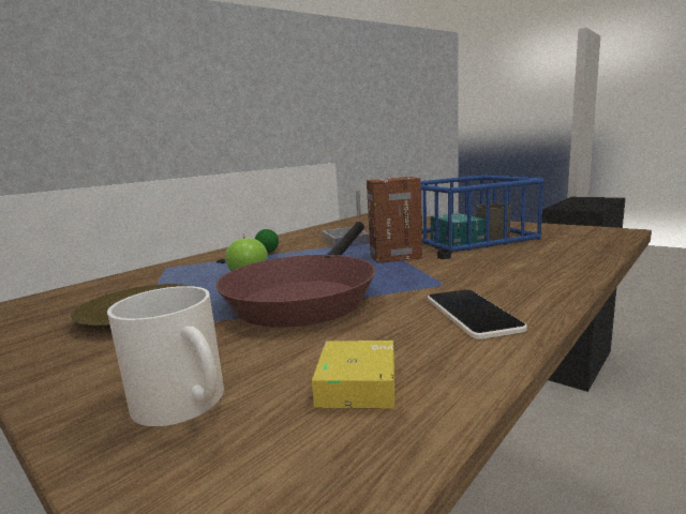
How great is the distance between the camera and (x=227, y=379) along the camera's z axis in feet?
1.44

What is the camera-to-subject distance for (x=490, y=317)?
52.8 centimetres

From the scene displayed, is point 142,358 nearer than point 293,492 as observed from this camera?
No

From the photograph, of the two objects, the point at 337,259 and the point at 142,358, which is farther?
the point at 337,259

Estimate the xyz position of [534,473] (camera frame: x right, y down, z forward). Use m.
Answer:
(0.642, 0.728, 1.413)

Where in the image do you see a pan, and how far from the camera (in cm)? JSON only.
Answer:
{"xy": [299, 285], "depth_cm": 72.2}

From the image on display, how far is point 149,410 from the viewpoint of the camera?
1.202 feet

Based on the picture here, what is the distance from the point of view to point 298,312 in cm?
54.2

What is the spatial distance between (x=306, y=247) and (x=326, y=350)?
0.61 meters

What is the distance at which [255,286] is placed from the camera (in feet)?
2.32

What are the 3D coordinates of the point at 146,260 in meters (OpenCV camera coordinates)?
(-0.513, 0.010, 1.098)

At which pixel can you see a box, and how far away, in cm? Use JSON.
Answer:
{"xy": [355, 375], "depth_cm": 37.6}

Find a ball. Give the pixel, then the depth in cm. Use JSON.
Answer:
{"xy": [268, 239], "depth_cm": 96.4}

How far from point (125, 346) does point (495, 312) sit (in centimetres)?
42.4

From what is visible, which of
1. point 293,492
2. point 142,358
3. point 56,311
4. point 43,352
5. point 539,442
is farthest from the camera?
point 539,442

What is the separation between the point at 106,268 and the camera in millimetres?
1029

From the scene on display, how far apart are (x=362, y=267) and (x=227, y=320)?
0.745 feet

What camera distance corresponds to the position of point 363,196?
286.3 centimetres

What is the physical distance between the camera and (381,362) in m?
0.40

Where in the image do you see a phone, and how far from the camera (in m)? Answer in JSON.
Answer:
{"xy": [476, 314], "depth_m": 0.541}

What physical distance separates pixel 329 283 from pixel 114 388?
36.8 cm
